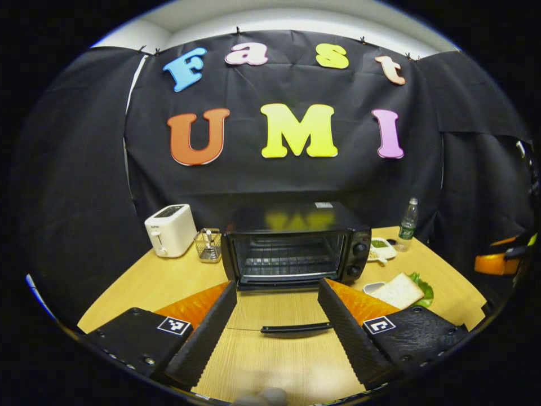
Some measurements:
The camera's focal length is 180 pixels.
Question: What is the depth value of point (x=285, y=269)? Answer in metres. Number only.
Answer: 0.44

Question: Which sits closer to the camera, point (x=289, y=314) or point (x=191, y=245), in this frame?
Answer: point (x=289, y=314)

Question: how far is it point (x=136, y=213) to point (x=289, y=314)
Answer in metres. Number only.
Answer: 0.87

